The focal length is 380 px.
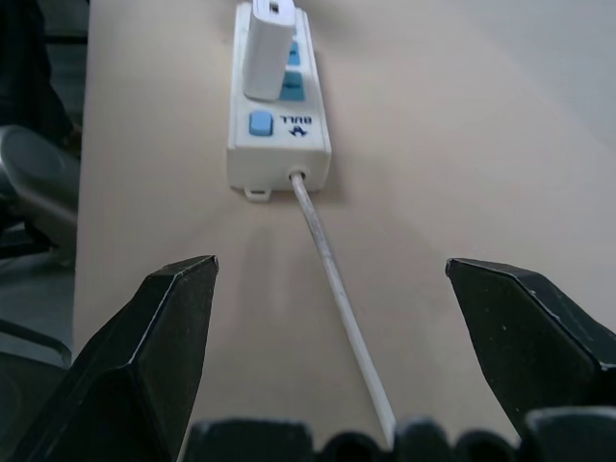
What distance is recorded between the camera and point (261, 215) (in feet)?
0.701

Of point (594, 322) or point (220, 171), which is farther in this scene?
point (220, 171)

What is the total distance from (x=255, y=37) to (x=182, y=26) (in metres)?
0.165

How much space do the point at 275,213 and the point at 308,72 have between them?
0.322 ft

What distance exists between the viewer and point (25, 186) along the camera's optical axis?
40.4 cm

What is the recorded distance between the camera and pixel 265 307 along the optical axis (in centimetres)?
17.9

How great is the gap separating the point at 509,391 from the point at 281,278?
125mm

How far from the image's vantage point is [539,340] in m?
0.068

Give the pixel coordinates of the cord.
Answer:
[344,307]

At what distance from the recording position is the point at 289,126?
0.689ft

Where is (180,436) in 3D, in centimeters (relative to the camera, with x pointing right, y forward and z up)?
(-2.3, 7.1, -3.9)

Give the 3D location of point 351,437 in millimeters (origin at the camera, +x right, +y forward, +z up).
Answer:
(7, 54, -30)

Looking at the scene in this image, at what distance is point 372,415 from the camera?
152 millimetres

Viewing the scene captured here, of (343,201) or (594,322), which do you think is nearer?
(594,322)

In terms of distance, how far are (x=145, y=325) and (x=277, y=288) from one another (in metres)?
0.126

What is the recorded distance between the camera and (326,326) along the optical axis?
0.177m

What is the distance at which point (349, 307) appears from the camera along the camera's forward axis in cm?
18.0
